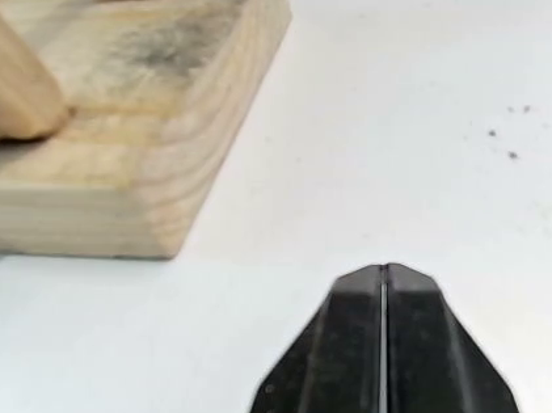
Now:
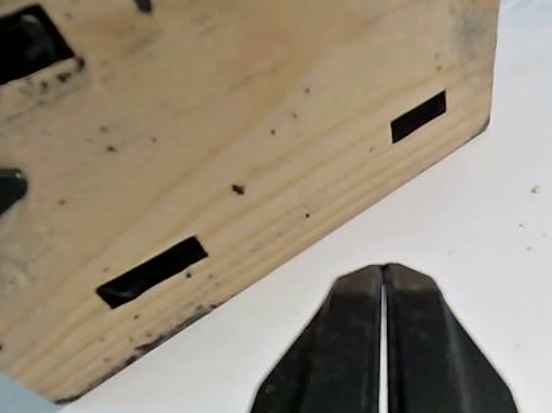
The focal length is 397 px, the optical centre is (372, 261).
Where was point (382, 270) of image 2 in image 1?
on the gripper
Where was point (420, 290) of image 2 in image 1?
on the gripper
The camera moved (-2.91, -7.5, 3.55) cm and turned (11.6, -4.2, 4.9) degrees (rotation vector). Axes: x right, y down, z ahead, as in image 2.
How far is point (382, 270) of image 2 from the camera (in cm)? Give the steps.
In image 1: it moves with the camera, so can't triangulate
Estimated depth ≈ 9.1 cm
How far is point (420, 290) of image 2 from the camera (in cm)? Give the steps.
In image 1: it moves with the camera, so can't triangulate
Estimated depth ≈ 7.9 cm
